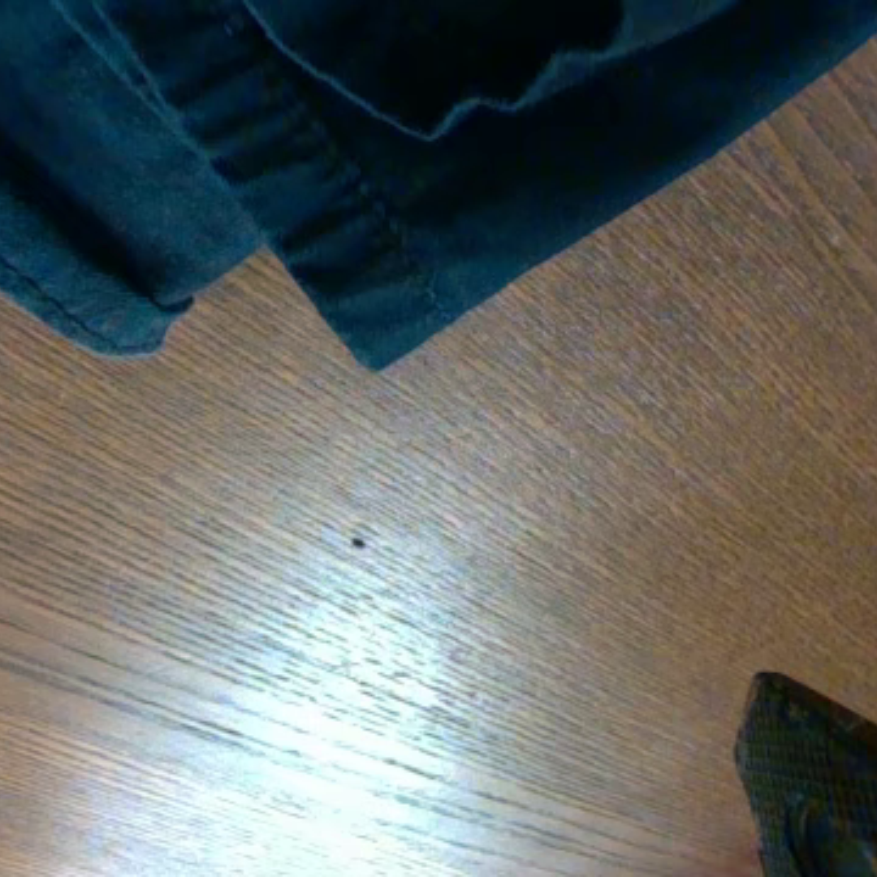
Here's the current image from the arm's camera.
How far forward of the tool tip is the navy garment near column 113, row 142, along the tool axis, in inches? ~1.0in.
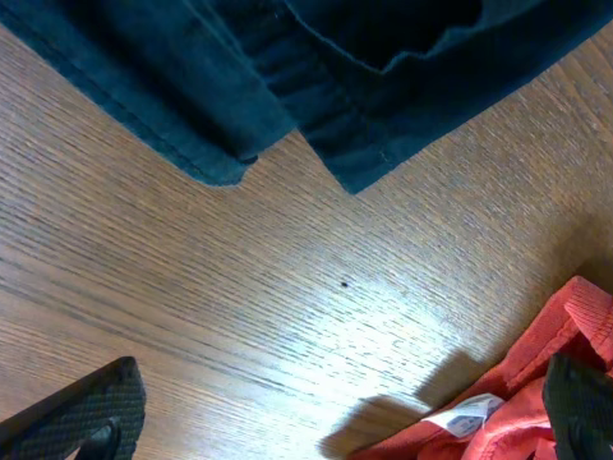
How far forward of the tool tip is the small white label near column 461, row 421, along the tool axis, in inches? ~2.8in.
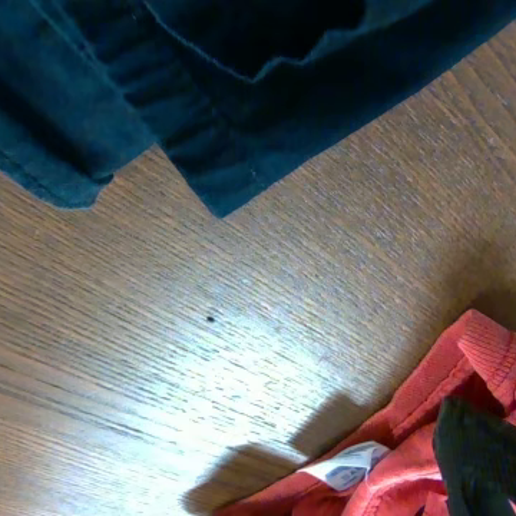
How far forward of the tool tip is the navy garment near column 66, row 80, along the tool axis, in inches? ~1.0in.
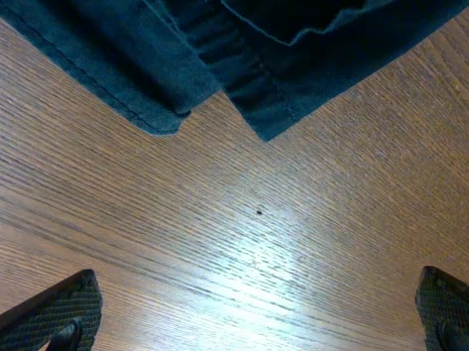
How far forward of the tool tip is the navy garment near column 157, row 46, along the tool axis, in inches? ~1.0in.
